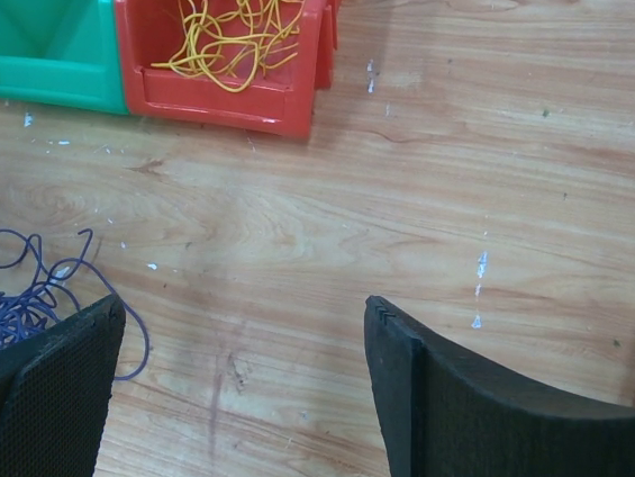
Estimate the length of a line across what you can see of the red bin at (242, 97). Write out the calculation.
Physical size ≈ 12.7 cm
Edges: (120, 58), (333, 58)
Size in pixels = 333 - 120 = 213 px
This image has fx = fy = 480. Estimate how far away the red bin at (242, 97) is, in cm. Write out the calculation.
Depth = focal length × physical size / size in pixels = 480 × 12.7 / 213 = 28.6 cm
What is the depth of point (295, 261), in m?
0.283
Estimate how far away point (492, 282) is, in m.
0.257
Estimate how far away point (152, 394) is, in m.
0.273
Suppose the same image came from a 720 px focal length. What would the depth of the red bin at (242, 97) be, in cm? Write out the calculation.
Depth = focal length × physical size / size in pixels = 720 × 12.7 / 213 = 42.9 cm
